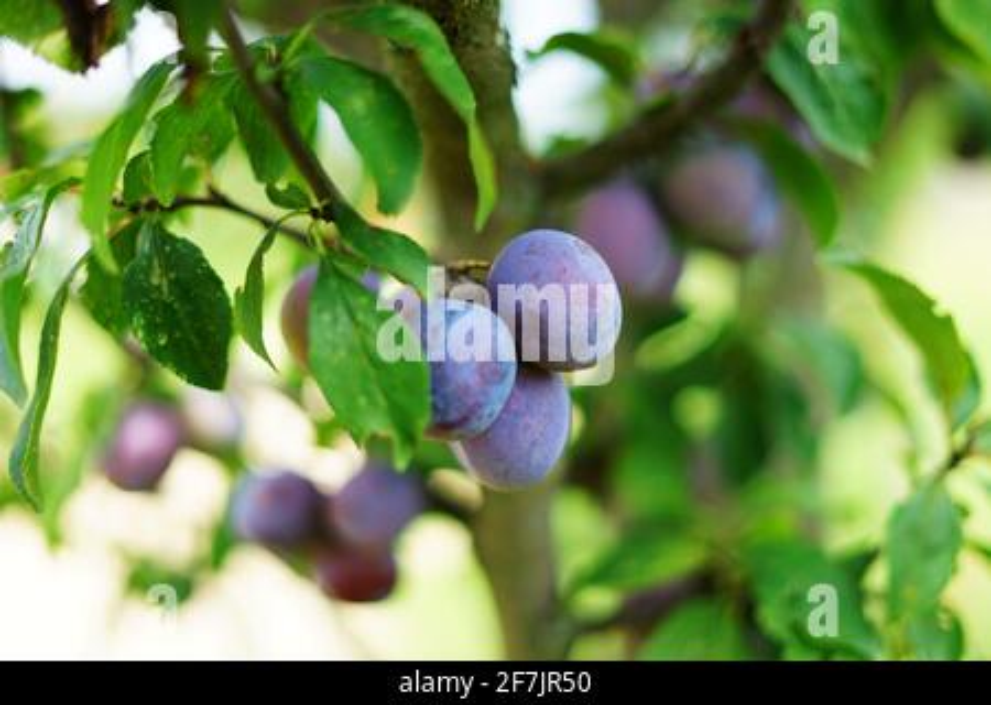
**I'm curious how wide the plum at [556, 300] is.**
1.6 in

**Roughly how far is the thin twig at [214, 203] from the plum at [556, 300] in the actual scene?**
4.6 in

**Between the green leaf at [40, 399] and the cluster of plum at [512, 358], which object is physically bigger?**
The cluster of plum

